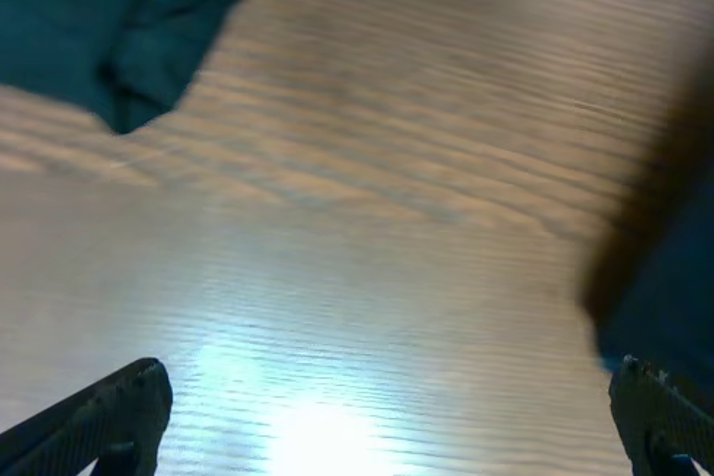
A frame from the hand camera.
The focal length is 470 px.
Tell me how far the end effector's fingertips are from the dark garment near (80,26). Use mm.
223 millimeters
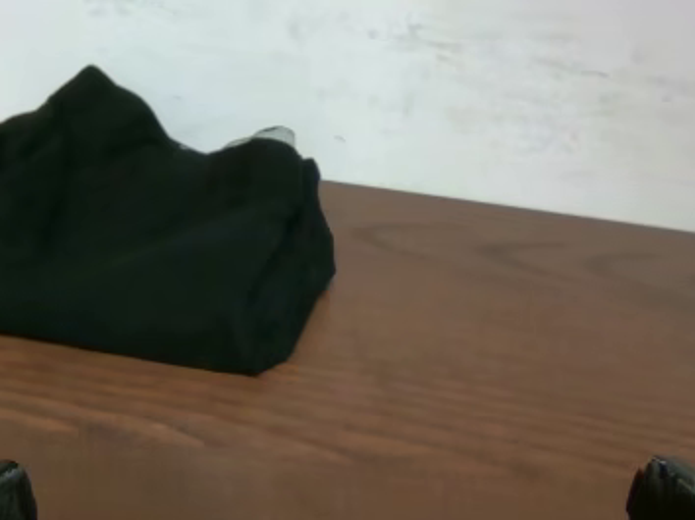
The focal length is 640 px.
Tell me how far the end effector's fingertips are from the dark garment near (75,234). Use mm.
365 millimeters
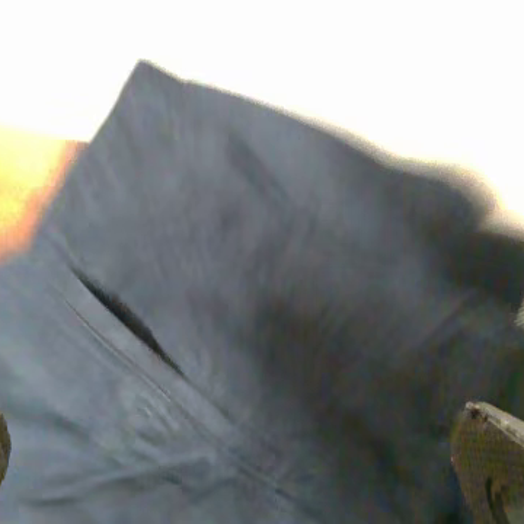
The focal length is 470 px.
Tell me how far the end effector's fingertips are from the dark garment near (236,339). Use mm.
130 millimeters
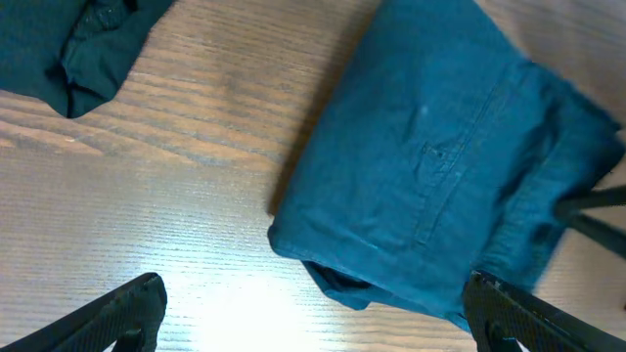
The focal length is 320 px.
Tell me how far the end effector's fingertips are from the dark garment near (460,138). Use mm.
236 millimeters
